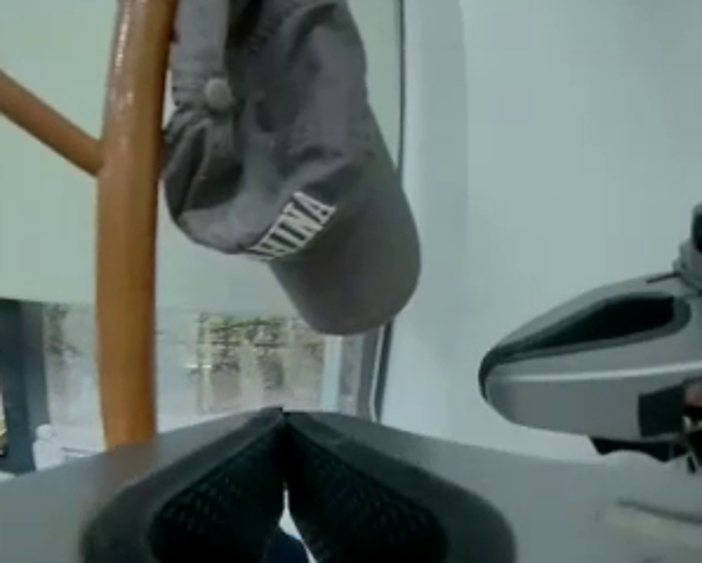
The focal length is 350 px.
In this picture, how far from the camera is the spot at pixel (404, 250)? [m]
0.242 meters
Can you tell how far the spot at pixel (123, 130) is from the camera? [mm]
135 millimeters
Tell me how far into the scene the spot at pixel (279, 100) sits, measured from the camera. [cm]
18.9 centimeters
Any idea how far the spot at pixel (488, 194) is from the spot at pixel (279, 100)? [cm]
57.2 centimeters
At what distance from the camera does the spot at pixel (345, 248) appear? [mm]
217 millimeters
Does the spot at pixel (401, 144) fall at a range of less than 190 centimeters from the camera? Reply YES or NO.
YES
